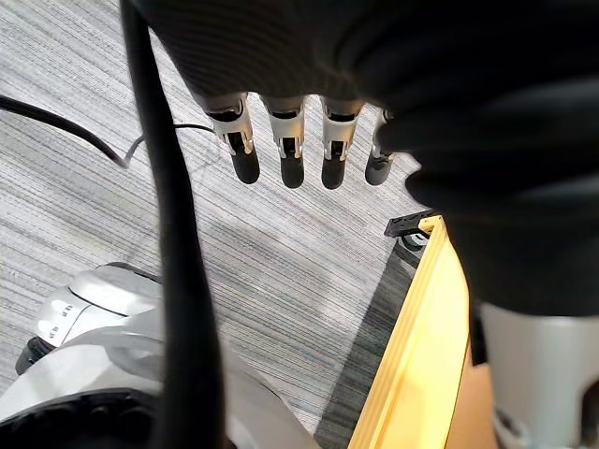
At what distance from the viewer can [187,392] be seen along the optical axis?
0.266 feet

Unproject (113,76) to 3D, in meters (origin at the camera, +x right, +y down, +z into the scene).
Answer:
(-0.381, -0.308, 0.551)

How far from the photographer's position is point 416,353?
521 millimetres

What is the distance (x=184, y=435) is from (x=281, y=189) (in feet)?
2.00

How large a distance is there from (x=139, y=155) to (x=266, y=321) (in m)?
0.42

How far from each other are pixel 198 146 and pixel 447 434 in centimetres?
73.9

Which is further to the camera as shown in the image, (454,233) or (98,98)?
(98,98)

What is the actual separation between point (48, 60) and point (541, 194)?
29.91 inches

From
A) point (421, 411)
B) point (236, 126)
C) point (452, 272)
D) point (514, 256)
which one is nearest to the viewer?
point (514, 256)

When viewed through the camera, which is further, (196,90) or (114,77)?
(114,77)

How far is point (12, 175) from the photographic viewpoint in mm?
475

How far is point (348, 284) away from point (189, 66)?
66.9cm

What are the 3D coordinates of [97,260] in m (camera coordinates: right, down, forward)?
(-0.381, 0.048, 0.510)

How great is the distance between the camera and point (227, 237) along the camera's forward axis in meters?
0.60

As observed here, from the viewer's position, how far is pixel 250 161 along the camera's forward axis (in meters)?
0.16

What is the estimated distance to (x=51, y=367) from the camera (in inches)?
6.18

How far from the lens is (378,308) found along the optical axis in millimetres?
740

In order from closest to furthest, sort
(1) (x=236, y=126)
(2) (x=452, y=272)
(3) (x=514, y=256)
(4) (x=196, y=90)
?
(3) (x=514, y=256) < (4) (x=196, y=90) < (1) (x=236, y=126) < (2) (x=452, y=272)

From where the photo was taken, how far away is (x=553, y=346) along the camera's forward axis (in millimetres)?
64

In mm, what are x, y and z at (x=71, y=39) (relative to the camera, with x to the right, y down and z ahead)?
(-449, -367, 528)

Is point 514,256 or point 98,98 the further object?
point 98,98

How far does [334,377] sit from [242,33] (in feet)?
2.37

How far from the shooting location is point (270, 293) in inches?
24.75
